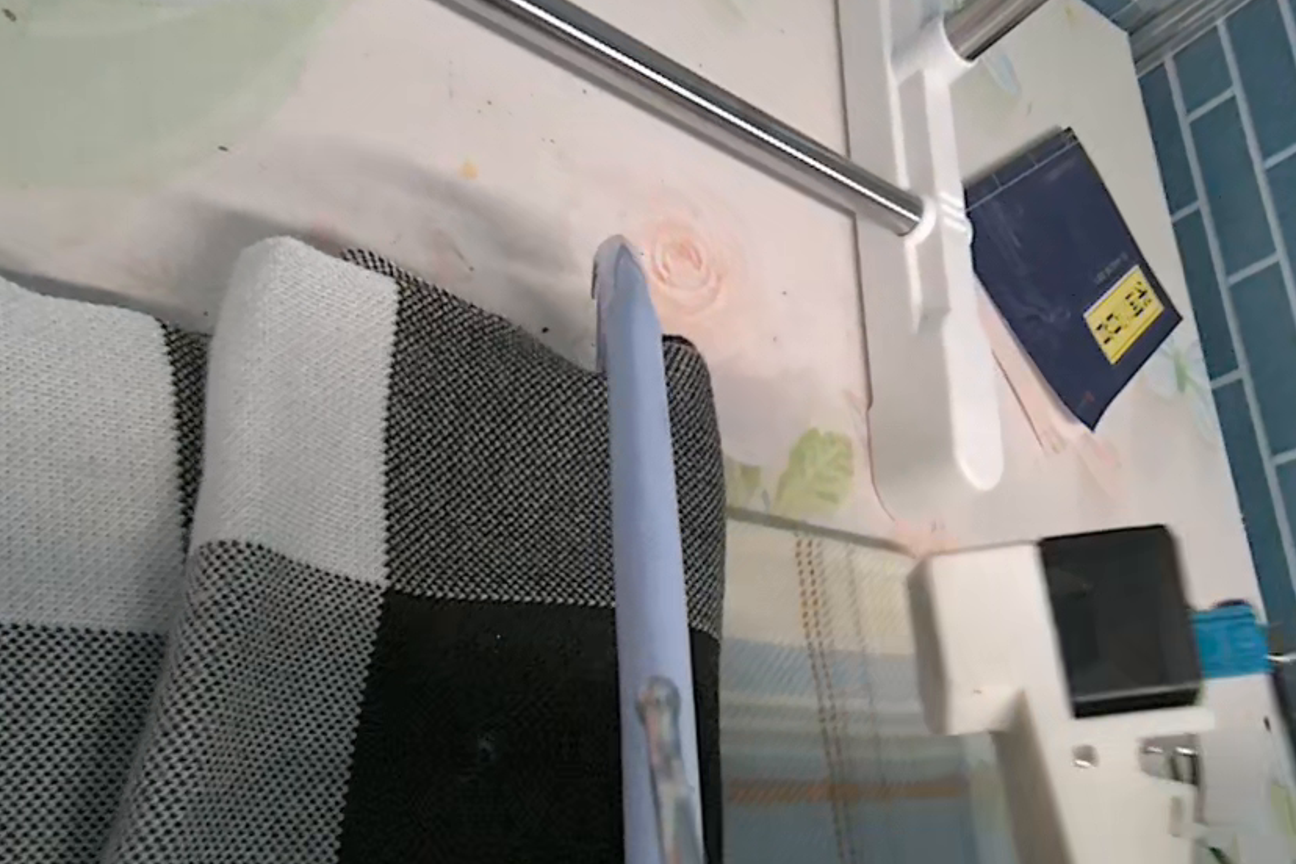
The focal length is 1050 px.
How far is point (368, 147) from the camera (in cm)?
32.5
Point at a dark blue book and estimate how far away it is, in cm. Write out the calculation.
Location: (1087, 307)
Opposite edges: (1000, 163), (1131, 377)
Size in the image = √((1131 - 1000)² + (377 - 163)²) = 251 px
Real size ≈ 13.3 cm
Depth = focal length · real size / size in the image = 1050 · 13.3 / 251 = 55.6 cm
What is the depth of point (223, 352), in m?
0.24
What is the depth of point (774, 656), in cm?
35.7
